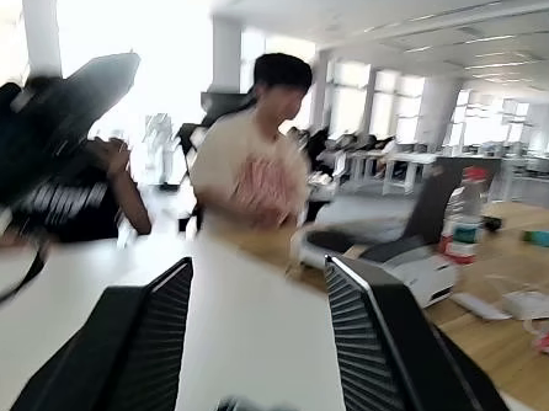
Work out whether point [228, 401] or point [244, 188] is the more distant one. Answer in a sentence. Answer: It would be point [244, 188].
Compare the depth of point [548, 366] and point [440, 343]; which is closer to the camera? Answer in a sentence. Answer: The nearer one is point [440, 343].
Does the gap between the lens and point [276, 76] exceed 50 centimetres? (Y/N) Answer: Y
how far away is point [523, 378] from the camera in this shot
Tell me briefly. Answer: Looks like 46.5 centimetres.
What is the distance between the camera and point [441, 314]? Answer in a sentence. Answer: That's 60.9 centimetres.
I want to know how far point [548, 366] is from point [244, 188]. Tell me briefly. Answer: ~74.2 centimetres
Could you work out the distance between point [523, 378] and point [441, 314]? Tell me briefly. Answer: Roughly 15.5 centimetres.
